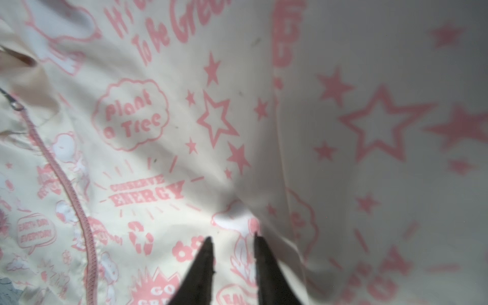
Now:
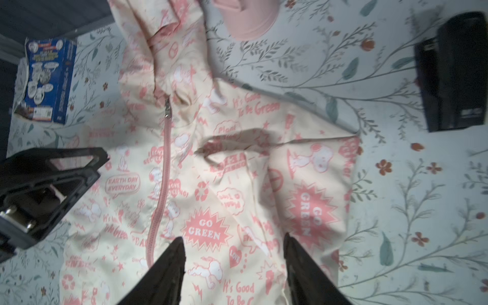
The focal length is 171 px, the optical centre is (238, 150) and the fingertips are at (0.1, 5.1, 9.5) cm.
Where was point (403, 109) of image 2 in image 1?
out of view
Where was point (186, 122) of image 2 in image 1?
[48, 109]
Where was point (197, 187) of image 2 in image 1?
[130, 229]
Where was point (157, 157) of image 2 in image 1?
[51, 184]
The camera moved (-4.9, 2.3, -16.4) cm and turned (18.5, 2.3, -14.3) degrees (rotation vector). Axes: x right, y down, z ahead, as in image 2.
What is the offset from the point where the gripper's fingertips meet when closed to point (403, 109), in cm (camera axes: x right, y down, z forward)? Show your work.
Same point in image 1: out of view, so can't triangulate
Depth: about 21.2 cm
Right of the camera: about 20.6 cm
Down from the camera: about -4.8 cm
Offset = (right, down, depth) - fingertips = (20.6, -4.8, 21.2) - (0.1, 5.1, 9.5) = (20.5, -9.9, 11.7) cm
Between the fingers? no
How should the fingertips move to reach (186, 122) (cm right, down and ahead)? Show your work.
Same point in image 1: (48, 109)
Lens distortion: small
Corrected for the turn = (48, 109) rotated by (-18.5, -2.3, 14.3) degrees = (55, 119)
Disparity in x = 55 - 186 = -131 px
Pixels from centre = 55 - 238 = -183 px
Depth = (focal length * move right - pixels from centre * move ahead) / disparity = (171 * (-4.9) - (-183) * (-16.4)) / (-131) = (-837.9 - 3001.2) / (-131) = -3839.1 / (-131) = 29.3 cm
Right of the camera: about -8.8 cm
Down from the camera: about -4.5 cm
Offset = (right, down, depth) - fingertips = (-8.8, -4.5, 29.3) - (0.1, 5.1, 9.5) = (-8.9, -9.6, 19.8) cm
Between the fingers? no
